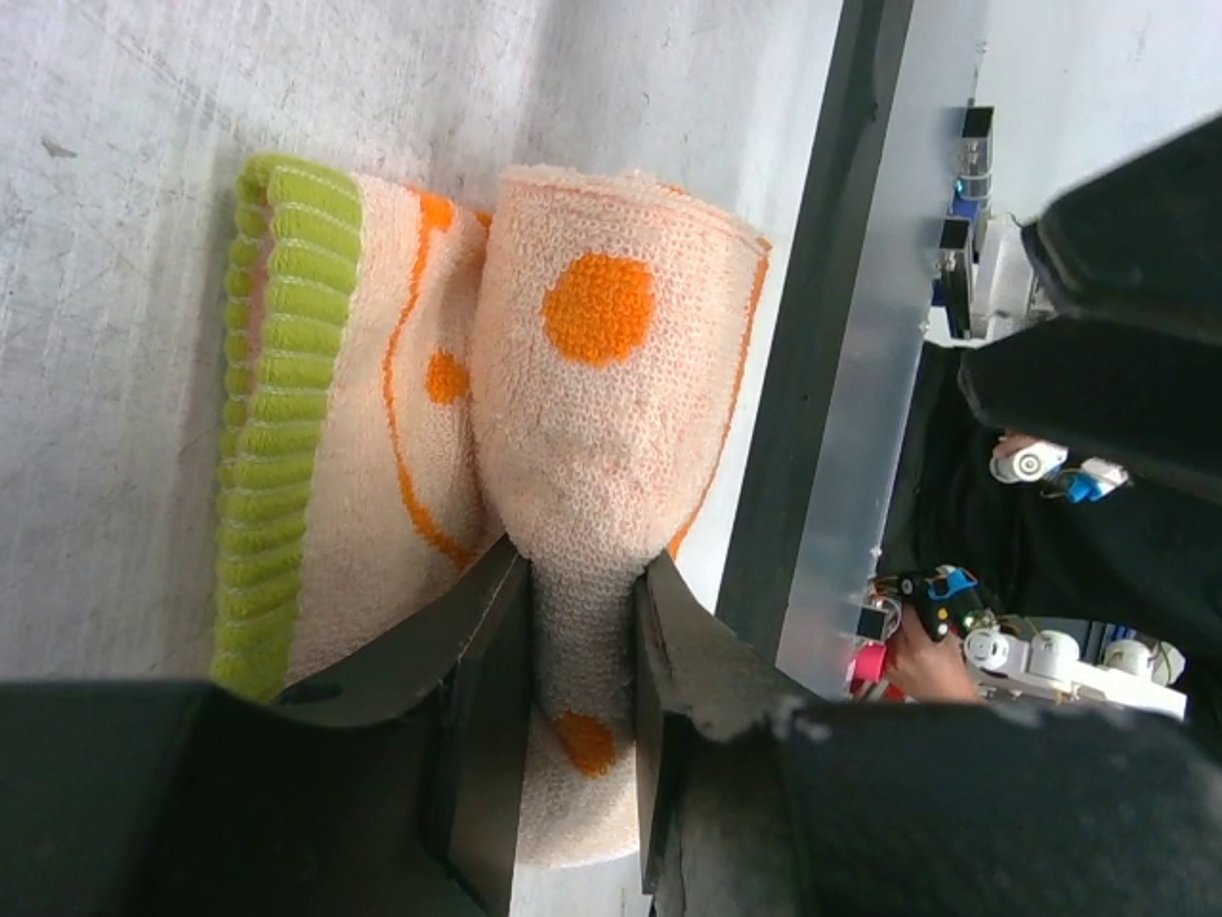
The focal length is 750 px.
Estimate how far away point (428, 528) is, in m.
0.129
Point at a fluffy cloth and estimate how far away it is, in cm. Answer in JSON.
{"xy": [396, 381], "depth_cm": 11.9}
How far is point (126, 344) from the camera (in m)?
0.087
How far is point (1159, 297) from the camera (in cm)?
8.6
